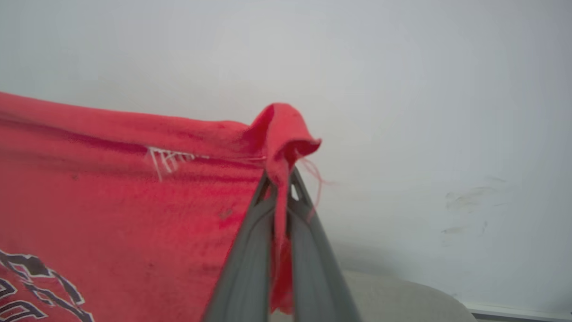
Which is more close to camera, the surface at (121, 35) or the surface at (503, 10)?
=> the surface at (503, 10)
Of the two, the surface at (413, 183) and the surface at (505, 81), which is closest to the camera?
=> the surface at (505, 81)
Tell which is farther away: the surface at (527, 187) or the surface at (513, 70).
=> the surface at (527, 187)
